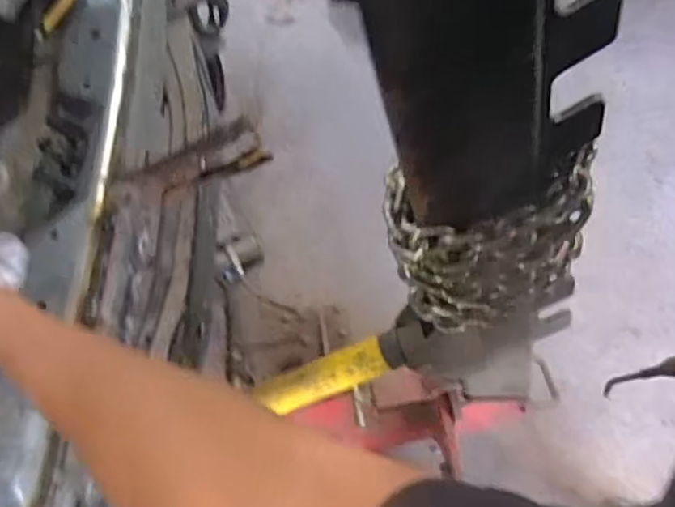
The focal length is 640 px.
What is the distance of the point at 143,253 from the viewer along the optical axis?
75.2 centimetres

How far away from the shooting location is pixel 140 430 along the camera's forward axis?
11.79 inches

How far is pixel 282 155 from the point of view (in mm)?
1598

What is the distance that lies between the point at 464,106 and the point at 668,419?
3.488 ft

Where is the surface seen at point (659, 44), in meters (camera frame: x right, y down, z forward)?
(0.891, -0.577, 1.760)

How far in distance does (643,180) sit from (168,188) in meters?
1.308

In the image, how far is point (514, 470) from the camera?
51.53 inches

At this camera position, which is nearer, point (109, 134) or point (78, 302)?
point (78, 302)

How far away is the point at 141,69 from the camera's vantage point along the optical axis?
975 mm

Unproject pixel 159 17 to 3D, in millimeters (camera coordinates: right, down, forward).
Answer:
(-280, -370, 996)

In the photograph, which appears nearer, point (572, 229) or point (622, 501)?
point (572, 229)

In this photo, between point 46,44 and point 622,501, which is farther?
point 622,501

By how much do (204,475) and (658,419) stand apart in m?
1.245

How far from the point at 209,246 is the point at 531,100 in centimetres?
101.0

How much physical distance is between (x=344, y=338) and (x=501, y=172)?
860 mm

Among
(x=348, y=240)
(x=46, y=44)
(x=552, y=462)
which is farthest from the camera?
(x=348, y=240)

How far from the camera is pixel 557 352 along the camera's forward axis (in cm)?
135.2

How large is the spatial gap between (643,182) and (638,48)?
440 mm

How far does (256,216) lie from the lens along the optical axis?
1.542 metres

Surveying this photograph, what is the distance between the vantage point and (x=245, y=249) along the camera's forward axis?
4.829ft

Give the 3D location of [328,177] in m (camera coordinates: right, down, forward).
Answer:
(-0.024, -0.192, 1.616)

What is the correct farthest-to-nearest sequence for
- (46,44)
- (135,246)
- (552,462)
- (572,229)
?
(552,462) > (46,44) > (135,246) > (572,229)

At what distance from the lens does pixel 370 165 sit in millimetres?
1633
